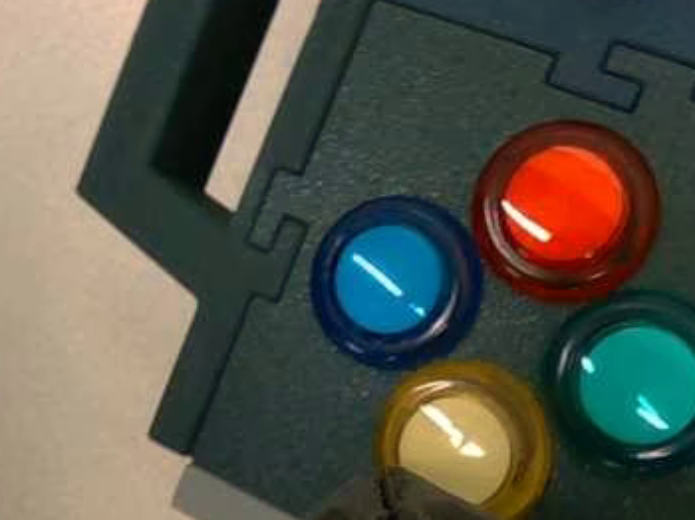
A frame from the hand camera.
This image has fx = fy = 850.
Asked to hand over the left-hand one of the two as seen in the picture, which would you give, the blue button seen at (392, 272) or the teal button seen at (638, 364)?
The blue button.
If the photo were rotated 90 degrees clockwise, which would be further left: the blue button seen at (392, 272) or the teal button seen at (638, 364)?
The teal button.
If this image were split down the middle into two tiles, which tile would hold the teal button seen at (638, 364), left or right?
Right.
